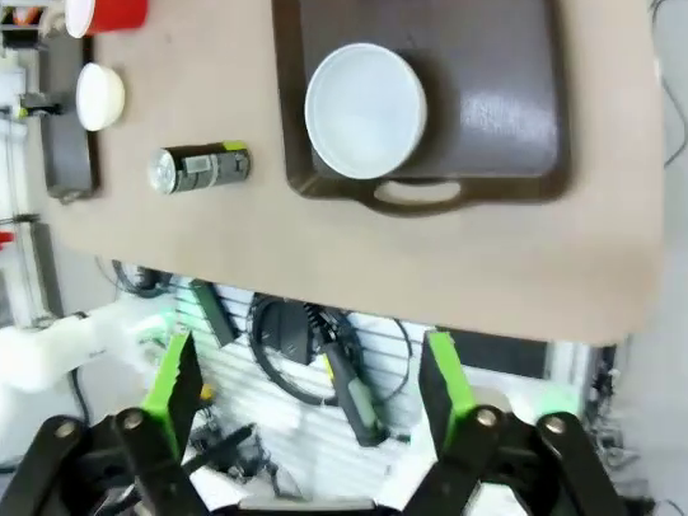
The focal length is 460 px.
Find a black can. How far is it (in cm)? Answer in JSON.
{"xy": [193, 167], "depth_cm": 48.1}
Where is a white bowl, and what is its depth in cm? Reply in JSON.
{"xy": [366, 106], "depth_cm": 41.6}
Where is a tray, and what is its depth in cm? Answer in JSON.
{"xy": [471, 20], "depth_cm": 34.8}
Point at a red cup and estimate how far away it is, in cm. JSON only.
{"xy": [101, 6], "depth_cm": 56.3}
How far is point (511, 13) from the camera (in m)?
0.33
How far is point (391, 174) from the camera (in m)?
0.43
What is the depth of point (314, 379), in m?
0.75
